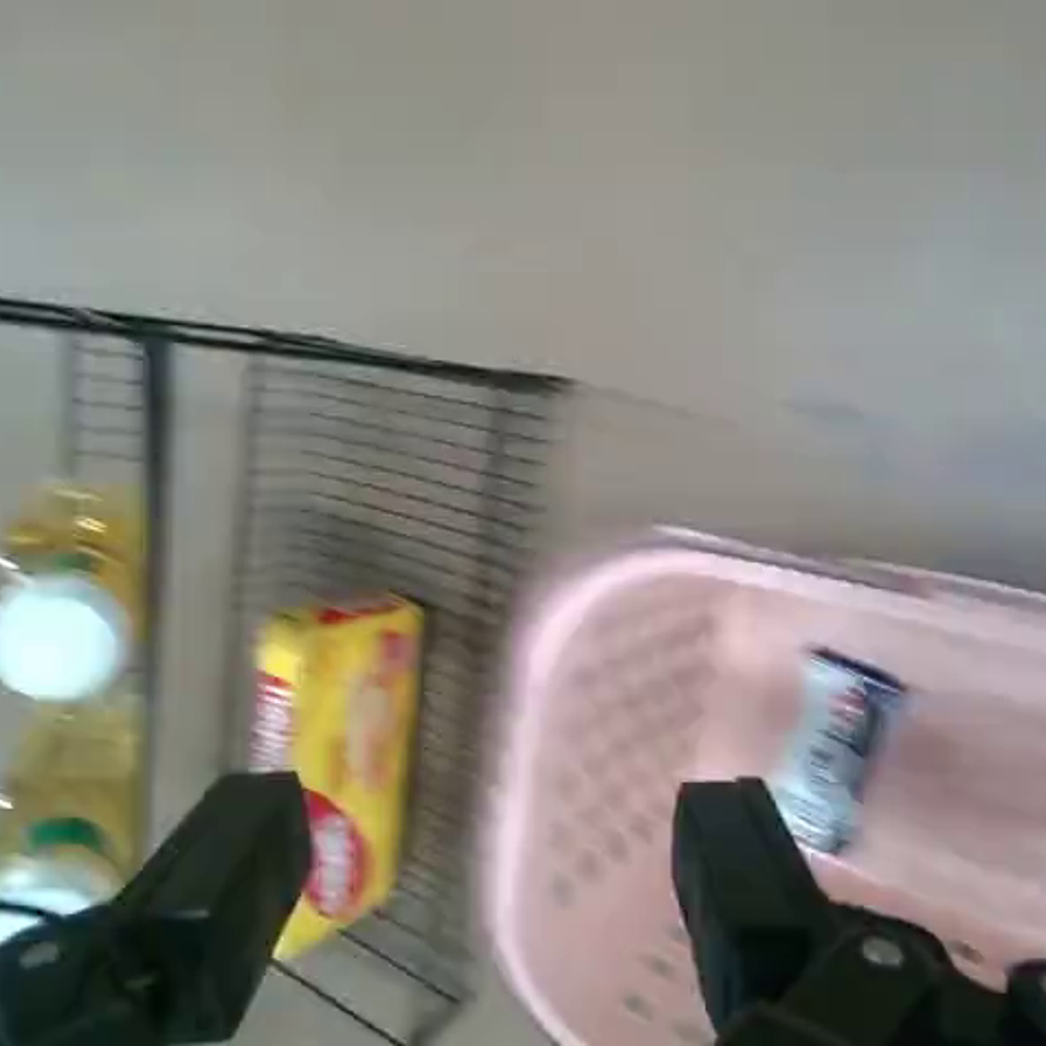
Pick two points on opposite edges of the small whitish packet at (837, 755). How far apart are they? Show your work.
True size ≈ 3.8 cm
Edges: (790, 738), (870, 768)
Size in the image = √((870 − 790)² + (768 − 738)²) = 85 px
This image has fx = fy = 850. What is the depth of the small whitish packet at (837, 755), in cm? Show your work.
Distance from the camera = focal length × true size ÷ size in the image = 850 × 3.8 ÷ 85 = 38.0 cm
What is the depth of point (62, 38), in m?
0.640
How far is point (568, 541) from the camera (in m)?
0.477
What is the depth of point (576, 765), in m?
0.329
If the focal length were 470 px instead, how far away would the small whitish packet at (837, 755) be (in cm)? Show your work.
Distance from the camera = focal length × true size ÷ size in the image = 470 × 3.8 ÷ 85 = 21.0 cm
